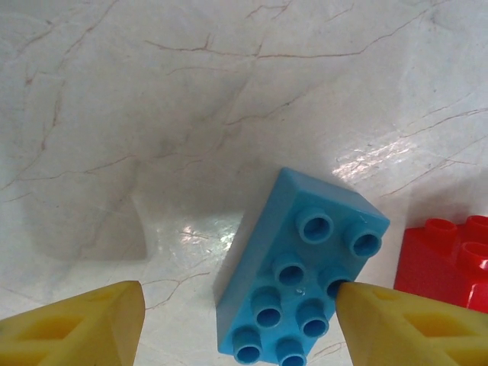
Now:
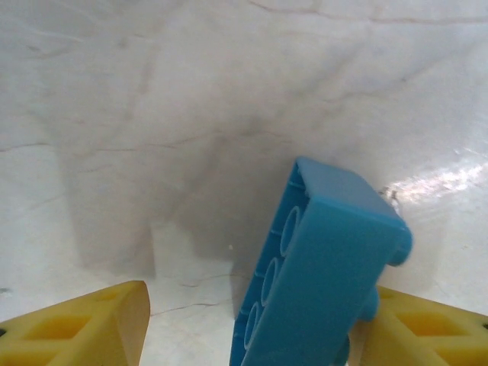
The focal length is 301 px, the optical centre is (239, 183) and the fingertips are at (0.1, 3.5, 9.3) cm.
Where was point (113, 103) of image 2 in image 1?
[26, 135]
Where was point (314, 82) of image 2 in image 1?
[213, 109]
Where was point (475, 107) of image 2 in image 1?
[345, 123]
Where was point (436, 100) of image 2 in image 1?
[316, 119]
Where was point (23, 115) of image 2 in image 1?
out of view
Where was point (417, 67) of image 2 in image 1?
[297, 93]
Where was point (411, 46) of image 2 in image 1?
[290, 77]
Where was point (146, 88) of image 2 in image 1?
[57, 121]
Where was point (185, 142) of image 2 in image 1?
[103, 168]
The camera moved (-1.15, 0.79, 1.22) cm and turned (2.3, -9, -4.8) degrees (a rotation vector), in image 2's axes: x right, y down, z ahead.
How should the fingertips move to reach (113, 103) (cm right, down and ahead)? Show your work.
Same point in image 1: (26, 135)
Lens distortion: small
Corrected for the turn = (26, 135) rotated by (-2.3, 9, 4.8) degrees = (95, 137)
Disparity in y = 137 − 103 = 34 px
Pixels from centre = 137 − 183 = -46 px
Depth = (focal length × move down − pixels from centre × move ahead) ÷ disparity = (301 × 0.79 − (-46) × 1.22) ÷ 34 = (237.79 − (-56.12)) ÷ 34 = 293.91 ÷ 34 = 8.6 cm
Right of the camera = (x − centre x) × depth ÷ focal length = (113 − 239) × 8.6 ÷ 301 = -3.6 cm
Down from the camera = (y − centre y) × depth ÷ focal length = (103 − 183) × 8.6 ÷ 301 = -2.3 cm
Offset = (right, down, depth) − fingertips = (-3.6, -2.3, 8.6) − (0.1, 3.5, 9.3) = (-3.7, -5.8, -0.7) cm
Between the fingers? no
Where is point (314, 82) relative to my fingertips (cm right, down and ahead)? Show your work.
Same point in image 1: (213, 109)
Lens distortion: small
Corrected for the turn = (213, 109) rotated by (-2.3, 9, 4.8) degrees = (266, 122)
Disparity in x = 266 − 314 = -48 px
Pixels from centre = 266 − 239 = 27 px
Depth = (focal length × move right − pixels from centre × move ahead) ÷ disparity = (301 × (-1.15) − 27 × 1.22) ÷ (-48) = (-346.15 − 32.94) ÷ (-48) = -379.09 ÷ (-48) = 7.9 cm
Right of the camera = (x − centre x) × depth ÷ focal length = (314 − 239) × 7.9 ÷ 301 = 2.0 cm
Down from the camera = (y − centre y) × depth ÷ focal length = (82 − 183) × 7.9 ÷ 301 = -2.7 cm
Offset = (right, down, depth) − fingertips = (2.0, -2.7, 7.9) − (0.1, 3.5, 9.3) = (1.9, -6.2, -1.4) cm
Between the fingers? no
